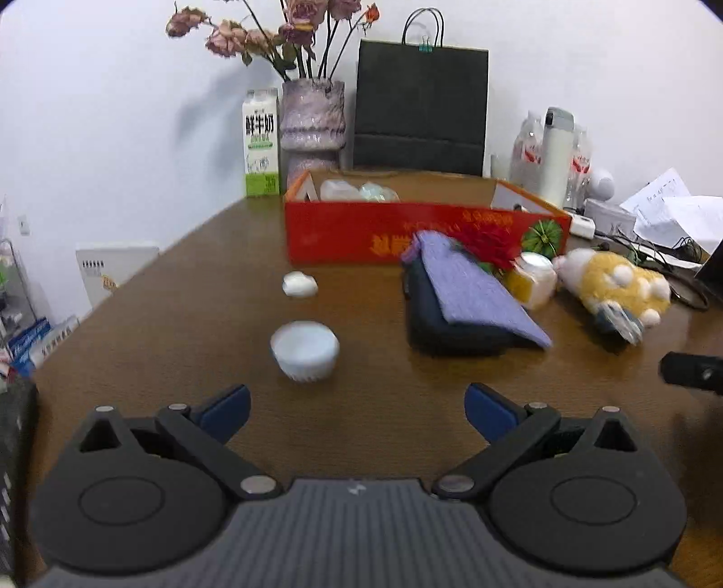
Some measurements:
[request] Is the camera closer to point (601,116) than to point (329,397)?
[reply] no
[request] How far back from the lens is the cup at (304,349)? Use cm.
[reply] 20.5
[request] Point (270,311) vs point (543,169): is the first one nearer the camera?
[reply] yes
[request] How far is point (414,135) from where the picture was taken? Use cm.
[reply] 57.6
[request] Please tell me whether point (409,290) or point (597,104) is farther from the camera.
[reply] point (597,104)
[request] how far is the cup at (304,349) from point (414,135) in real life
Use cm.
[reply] 52.5
